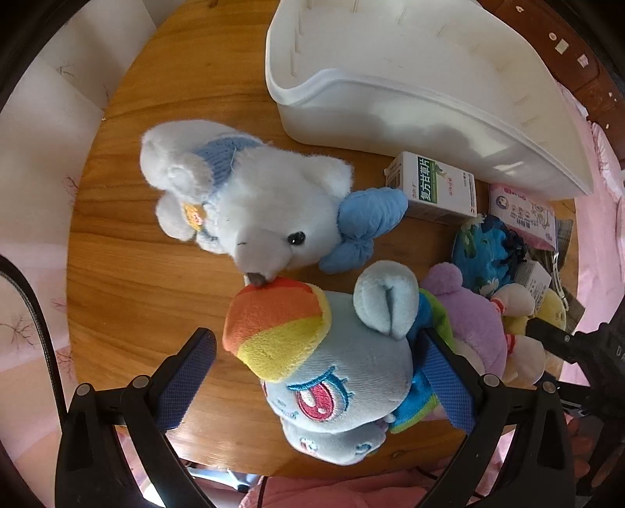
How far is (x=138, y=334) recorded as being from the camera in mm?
143

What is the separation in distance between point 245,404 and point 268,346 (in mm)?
115

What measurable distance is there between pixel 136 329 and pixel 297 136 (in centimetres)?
18.5

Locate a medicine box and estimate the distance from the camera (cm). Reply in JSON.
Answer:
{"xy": [434, 188], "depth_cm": 12.9}

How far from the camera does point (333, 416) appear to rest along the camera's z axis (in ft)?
0.273

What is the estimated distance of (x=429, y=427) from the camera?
6.62 inches

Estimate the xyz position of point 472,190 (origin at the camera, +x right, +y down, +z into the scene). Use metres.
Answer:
(0.109, -0.048, 0.133)

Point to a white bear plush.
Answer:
[266,195]

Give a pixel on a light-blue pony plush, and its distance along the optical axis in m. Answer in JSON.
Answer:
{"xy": [344, 375], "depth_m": 0.083}

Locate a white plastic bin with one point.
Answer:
(391, 98)

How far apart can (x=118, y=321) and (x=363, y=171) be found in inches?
8.75

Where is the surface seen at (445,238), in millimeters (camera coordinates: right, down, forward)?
(102, -17, 163)

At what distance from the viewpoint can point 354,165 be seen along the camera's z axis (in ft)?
0.534

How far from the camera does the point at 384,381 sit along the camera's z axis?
82mm

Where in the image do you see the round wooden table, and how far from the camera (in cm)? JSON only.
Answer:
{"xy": [137, 274], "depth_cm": 14.4}

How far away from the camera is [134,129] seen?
0.455 feet

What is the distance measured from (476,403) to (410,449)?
0.180 meters

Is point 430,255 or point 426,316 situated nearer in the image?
point 426,316

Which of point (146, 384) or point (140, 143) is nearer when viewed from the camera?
point (146, 384)

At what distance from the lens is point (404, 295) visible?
0.088 metres

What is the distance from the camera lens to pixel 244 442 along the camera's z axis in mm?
156
